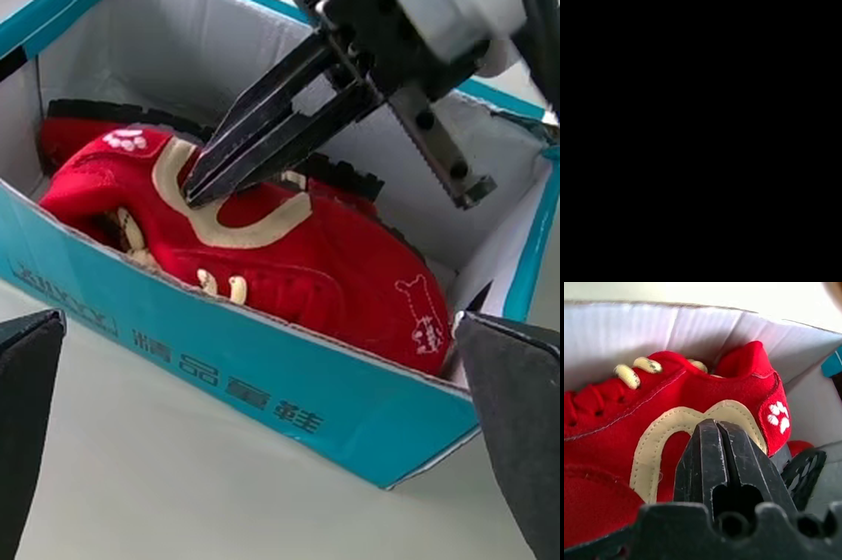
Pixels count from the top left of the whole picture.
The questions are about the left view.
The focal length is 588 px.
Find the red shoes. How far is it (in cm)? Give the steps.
Pixel: (333, 264)
Opposite edges: (61, 164), (445, 306)
Apparent size = sqrt((445 - 61)^2 + (306 - 164)^2) = 409 px
Real size ≈ 15.7 cm
Distance from the camera = focal length * real size / apparent size = 588 * 15.7 / 409 = 22.6 cm
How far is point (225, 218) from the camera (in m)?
0.216
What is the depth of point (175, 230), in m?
0.211
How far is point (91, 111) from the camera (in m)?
0.253
